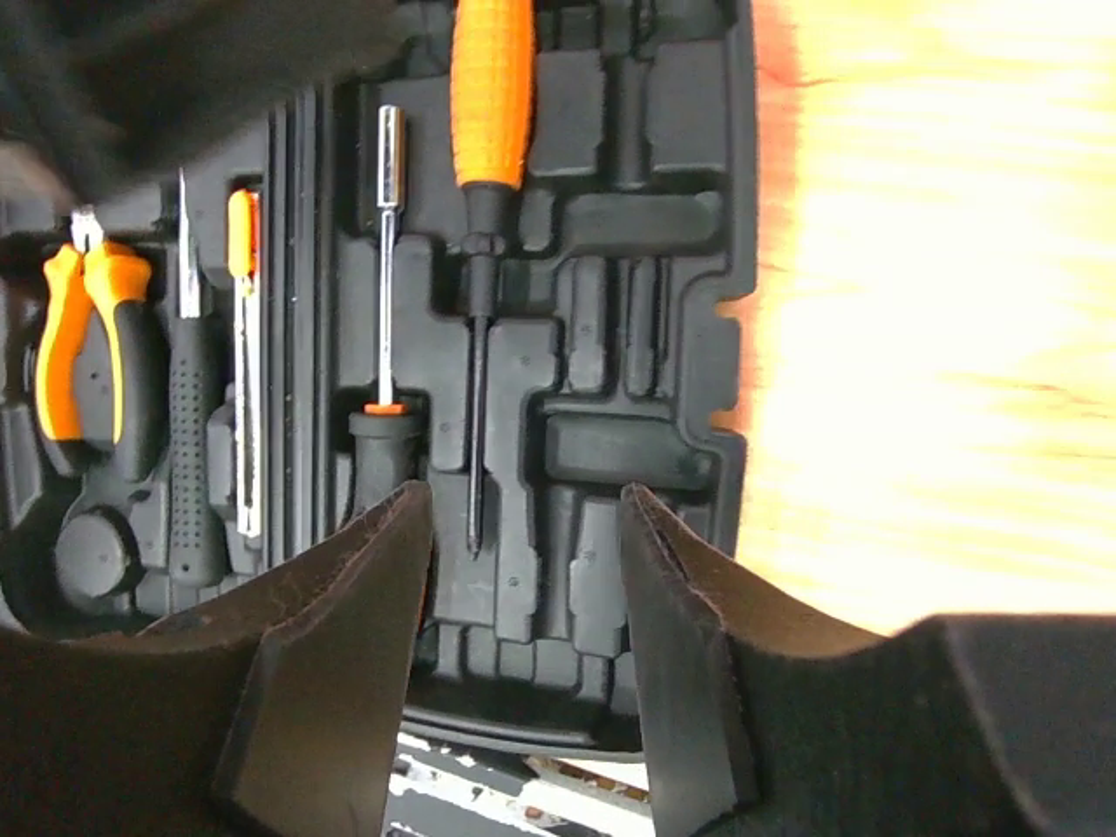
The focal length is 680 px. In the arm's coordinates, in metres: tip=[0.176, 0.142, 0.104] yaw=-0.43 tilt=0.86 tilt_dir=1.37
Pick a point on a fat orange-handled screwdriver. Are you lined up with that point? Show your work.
Fat orange-handled screwdriver: pixel (494, 35)
Where the gripper would land if lowered straight down: (598, 462)
Gap right in the image: about -0.028 m
Gap up in the image: about 0.133 m
Image right, in the arm's axes = (cos(yaw), sin(yaw)) = (cos(-0.43), sin(-0.43)) = (0.909, -0.417)
Image up, in the arm's axes = (-sin(yaw), cos(yaw)) = (0.417, 0.909)
Move = gap right * image right + gap up * image up = -0.028 * (0.909, -0.417) + 0.133 * (0.417, 0.909) = (0.030, 0.133) m
Goal = tip + move = (0.176, 0.142) + (0.030, 0.133) = (0.206, 0.275) m
Distance to move = sqrt(0.030^2 + 0.133^2) = 0.136 m
Lined up (within 0.02 m)? 0.136 >= 0.02, so no
